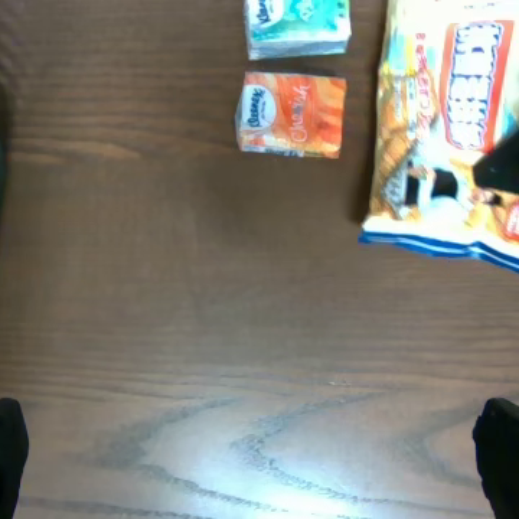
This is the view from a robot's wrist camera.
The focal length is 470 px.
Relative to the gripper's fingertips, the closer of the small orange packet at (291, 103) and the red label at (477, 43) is the small orange packet.
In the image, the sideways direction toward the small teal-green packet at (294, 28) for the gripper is right.
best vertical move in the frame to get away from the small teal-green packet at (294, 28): down
